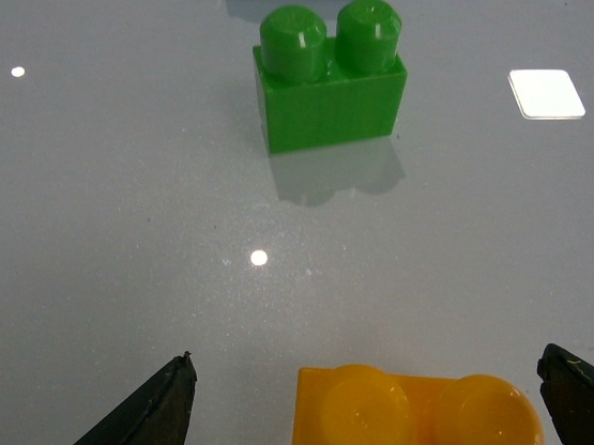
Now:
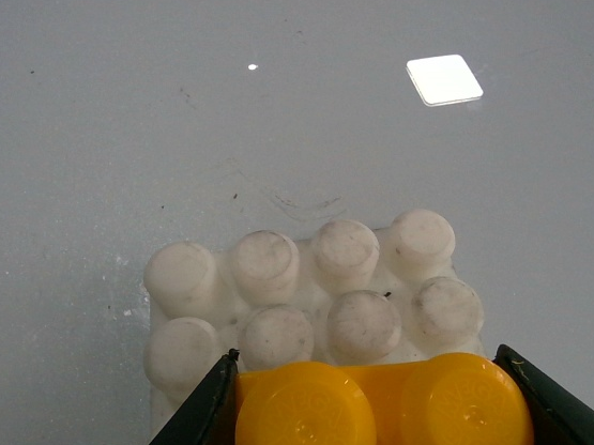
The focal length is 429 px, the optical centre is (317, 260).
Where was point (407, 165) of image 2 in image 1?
out of view
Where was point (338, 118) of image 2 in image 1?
out of view
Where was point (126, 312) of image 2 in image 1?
out of view
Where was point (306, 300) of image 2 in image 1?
out of view
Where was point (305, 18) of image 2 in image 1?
out of view
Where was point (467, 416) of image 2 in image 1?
moved
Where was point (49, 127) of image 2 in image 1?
out of view
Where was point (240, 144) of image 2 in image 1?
out of view
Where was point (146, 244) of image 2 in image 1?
out of view
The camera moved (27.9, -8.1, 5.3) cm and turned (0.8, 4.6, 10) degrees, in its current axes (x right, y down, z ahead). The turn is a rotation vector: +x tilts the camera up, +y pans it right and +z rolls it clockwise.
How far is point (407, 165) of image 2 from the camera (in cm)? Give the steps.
Match in image 1: out of view, so can't triangulate
Estimated depth ≈ 22.3 cm
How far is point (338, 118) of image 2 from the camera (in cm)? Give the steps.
Match in image 1: out of view, so can't triangulate
Estimated depth ≈ 24.0 cm
